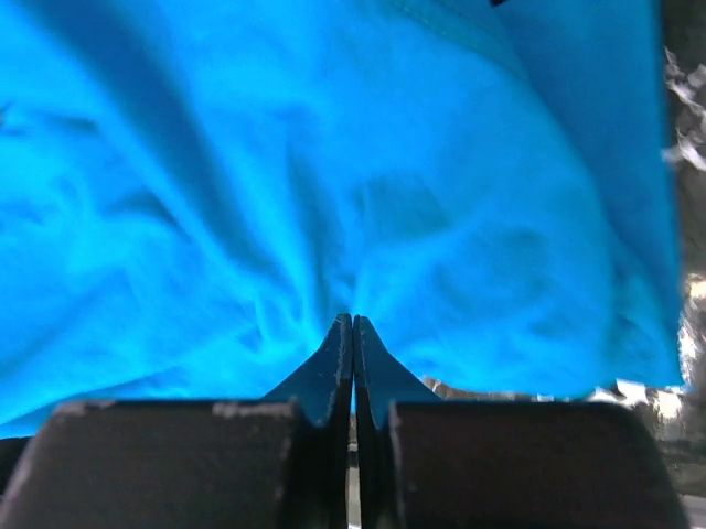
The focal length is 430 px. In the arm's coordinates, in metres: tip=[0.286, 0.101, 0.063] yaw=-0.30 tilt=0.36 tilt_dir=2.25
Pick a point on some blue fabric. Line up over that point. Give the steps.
Blue fabric: pixel (232, 175)
Going straight down, the gripper lands at: (395, 228)
Gap right in the picture ≈ -0.078 m
Gap up in the picture ≈ 0.017 m
Picture right, in the arm's axes = (cos(yaw), sin(yaw)) = (cos(-0.30), sin(-0.30)) = (0.955, -0.296)
Picture up, in the arm's axes = (-sin(yaw), cos(yaw)) = (0.296, 0.955)
Move = gap right × picture right + gap up × picture up = -0.078 × (0.955, -0.296) + 0.017 × (0.296, 0.955) = (-0.069, 0.039) m
Target = tip + move = (0.286, 0.101) + (-0.069, 0.039) = (0.217, 0.140) m
Distance to move = √((-0.069)² + 0.039²) = 0.079 m
Lined up before moving (within 0.02 m)? 0.079 ≥ 0.02, so no
